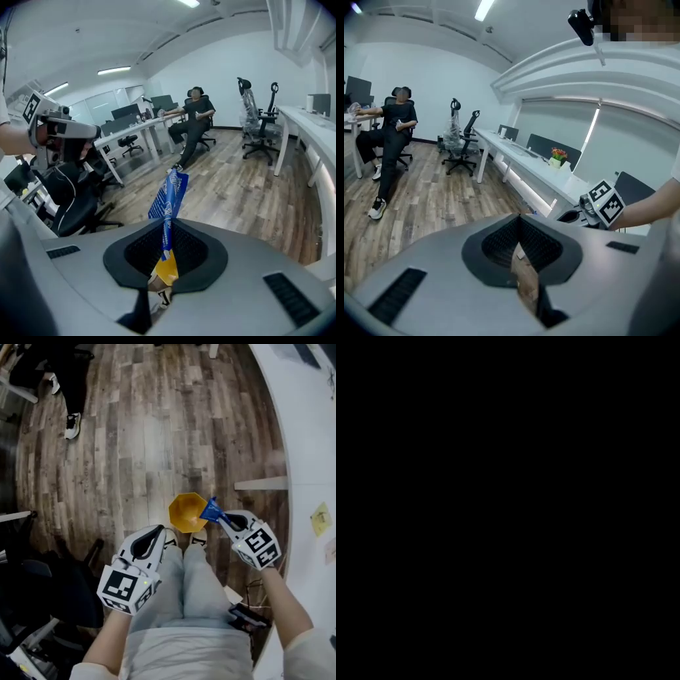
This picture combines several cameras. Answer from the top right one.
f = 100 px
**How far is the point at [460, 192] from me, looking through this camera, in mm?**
1237 millimeters

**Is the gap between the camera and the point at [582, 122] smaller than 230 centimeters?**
yes

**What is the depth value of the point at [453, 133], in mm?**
1317 millimeters

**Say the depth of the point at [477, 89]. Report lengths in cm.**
221.6 centimeters

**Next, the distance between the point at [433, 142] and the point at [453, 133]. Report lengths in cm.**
162.7 centimeters

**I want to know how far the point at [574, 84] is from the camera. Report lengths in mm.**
969 millimeters

